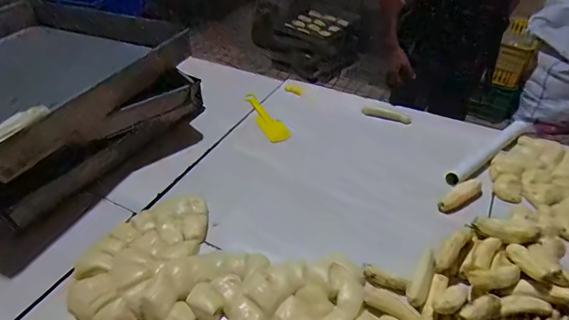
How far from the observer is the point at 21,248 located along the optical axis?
0.70 meters

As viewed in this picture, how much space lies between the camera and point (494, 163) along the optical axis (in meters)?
0.69

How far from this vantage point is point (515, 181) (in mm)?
652

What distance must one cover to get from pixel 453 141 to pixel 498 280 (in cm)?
37.1

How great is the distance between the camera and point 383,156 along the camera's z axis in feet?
2.51

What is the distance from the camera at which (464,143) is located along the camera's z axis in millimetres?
790

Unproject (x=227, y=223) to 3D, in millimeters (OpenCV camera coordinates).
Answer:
(-93, 103, 625)

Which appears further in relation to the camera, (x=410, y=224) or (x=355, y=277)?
(x=410, y=224)

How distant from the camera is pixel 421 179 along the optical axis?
77.0 centimetres

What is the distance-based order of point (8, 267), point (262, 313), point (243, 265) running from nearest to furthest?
point (262, 313) → point (243, 265) → point (8, 267)

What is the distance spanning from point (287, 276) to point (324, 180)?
9.63 inches

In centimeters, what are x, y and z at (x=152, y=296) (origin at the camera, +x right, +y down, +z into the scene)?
(-17.1, 17.7, 49.8)

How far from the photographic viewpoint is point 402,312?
47.3 cm

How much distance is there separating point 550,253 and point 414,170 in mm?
276

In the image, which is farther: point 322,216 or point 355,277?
point 322,216

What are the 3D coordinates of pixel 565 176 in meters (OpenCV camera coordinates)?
(0.478, 0.028, 0.653)

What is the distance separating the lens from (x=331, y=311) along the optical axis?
1.600 feet

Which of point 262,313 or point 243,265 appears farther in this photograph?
point 243,265

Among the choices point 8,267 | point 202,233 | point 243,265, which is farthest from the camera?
point 8,267

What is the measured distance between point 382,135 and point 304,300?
1.311ft

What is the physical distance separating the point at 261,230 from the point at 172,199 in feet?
0.53

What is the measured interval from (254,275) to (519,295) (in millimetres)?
343

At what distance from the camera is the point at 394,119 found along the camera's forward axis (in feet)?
2.60
